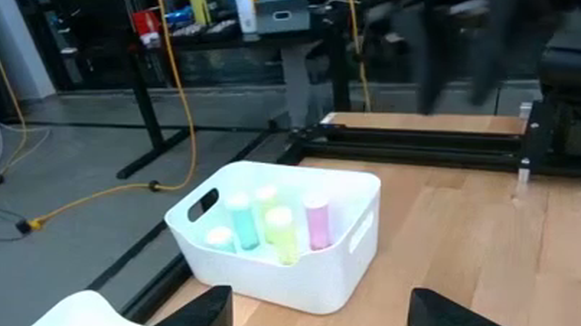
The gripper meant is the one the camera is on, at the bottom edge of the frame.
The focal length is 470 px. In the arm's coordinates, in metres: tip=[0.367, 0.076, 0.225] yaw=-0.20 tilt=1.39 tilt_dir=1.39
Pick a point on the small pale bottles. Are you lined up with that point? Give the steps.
Small pale bottles: pixel (270, 219)
Spot straight below the gripper: below the picture
Gap right in the picture ≈ -0.045 m
Gap up in the picture ≈ 0.336 m
Picture right, in the arm's axes = (cos(yaw), sin(yaw)) = (cos(-0.20), sin(-0.20)) = (0.980, -0.199)
Picture up, in the arm's axes = (-sin(yaw), cos(yaw)) = (0.199, 0.980)
Move = gap right × picture right + gap up × picture up = -0.045 × (0.980, -0.199) + 0.336 × (0.199, 0.980) = (0.023, 0.338) m
Goal = tip + move = (0.367, 0.076) + (0.023, 0.338) = (0.390, 0.414) m
Length of the move = √(0.023² + 0.338²) = 0.339 m
Lined up (within 0.02 m)? 0.339 ≥ 0.02, so no
